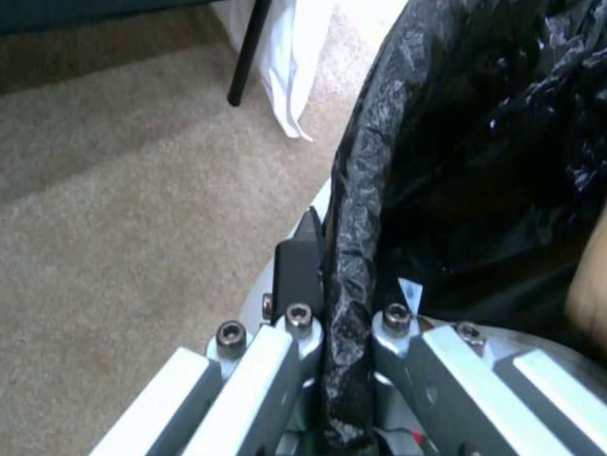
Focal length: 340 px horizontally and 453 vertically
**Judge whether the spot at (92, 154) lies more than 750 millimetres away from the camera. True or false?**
false

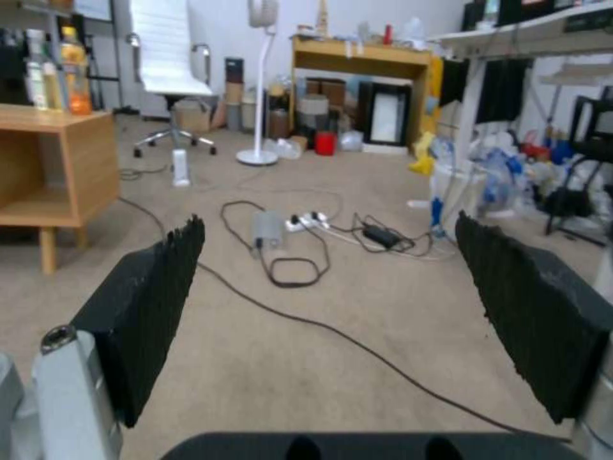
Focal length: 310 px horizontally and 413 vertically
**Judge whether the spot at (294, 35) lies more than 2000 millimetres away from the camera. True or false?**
true

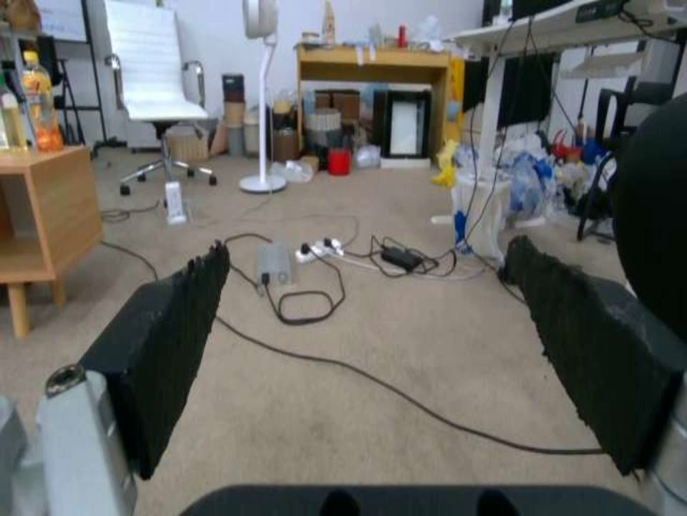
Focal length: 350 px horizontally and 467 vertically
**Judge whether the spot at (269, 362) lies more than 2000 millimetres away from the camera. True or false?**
false

